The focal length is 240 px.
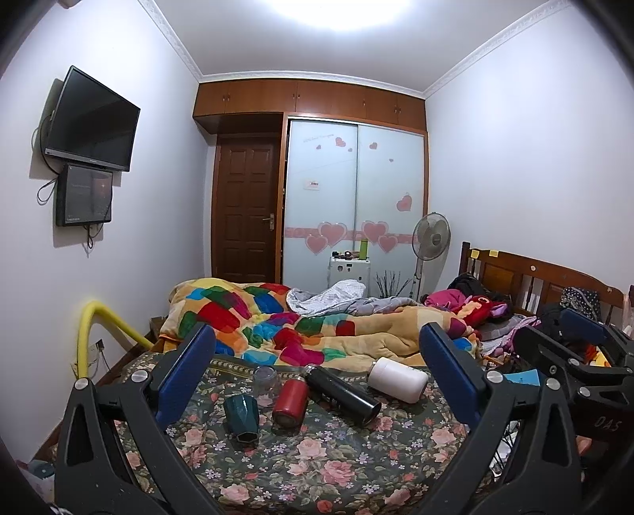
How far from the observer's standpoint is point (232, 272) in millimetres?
3019

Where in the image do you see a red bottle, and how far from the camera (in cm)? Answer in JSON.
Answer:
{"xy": [291, 400], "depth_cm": 43.6}

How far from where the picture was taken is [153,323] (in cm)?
158.0

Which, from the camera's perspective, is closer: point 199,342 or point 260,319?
point 199,342

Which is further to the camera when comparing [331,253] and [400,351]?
[331,253]

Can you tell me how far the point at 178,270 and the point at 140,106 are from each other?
5.269 feet

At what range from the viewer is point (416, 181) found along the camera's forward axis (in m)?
2.397

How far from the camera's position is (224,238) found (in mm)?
2944

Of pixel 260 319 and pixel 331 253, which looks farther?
pixel 331 253

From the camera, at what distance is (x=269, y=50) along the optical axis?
62.98 inches

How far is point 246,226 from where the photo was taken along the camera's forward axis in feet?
9.659

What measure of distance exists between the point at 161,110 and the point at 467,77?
8.586ft

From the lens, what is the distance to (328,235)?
242.3 centimetres

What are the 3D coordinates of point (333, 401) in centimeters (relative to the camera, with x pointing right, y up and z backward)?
(3.7, -34.4, -50.0)

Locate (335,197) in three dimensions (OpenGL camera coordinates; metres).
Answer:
(0.171, 0.571, -2.373)

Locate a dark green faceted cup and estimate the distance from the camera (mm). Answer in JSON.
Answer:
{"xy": [241, 418], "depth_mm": 370}

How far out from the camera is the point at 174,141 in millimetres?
1801

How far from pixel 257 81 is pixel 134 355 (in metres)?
2.758

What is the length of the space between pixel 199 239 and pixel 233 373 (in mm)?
2478
